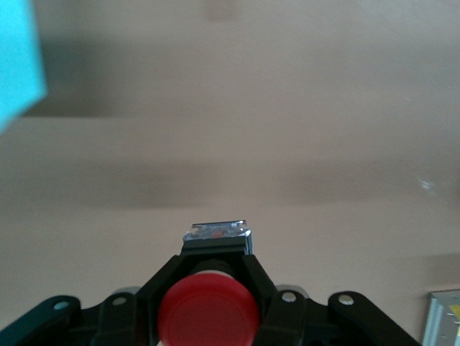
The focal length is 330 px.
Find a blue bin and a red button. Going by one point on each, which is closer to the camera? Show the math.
Blue bin: pixel (3, 73), depth: about 19.6 cm
Red button: pixel (209, 310), depth: about 11.5 cm
Depths: 11.5 < 19.6
Answer: red button
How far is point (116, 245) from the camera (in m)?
0.301
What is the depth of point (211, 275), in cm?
12.2
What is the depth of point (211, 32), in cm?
24.1
